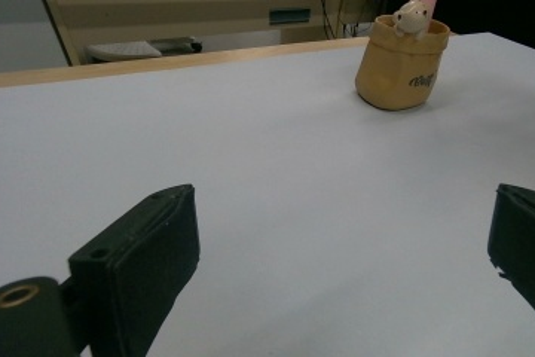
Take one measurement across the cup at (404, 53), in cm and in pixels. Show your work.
True size: about 7.5 cm
Opposite edges: (368, 42), (439, 65)
Apparent size = sqrt((439 - 368)^2 + (65 - 42)^2) = 75 px
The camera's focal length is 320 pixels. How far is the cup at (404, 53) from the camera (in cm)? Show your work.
Depth = focal length * true size / apparent size = 320 * 7.5 / 75 = 32.0 cm
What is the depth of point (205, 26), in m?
1.355
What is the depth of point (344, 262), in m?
0.185
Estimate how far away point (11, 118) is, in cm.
26.4
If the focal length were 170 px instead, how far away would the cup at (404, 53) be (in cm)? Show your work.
Depth = focal length * true size / apparent size = 170 * 7.5 / 75 = 17.0 cm
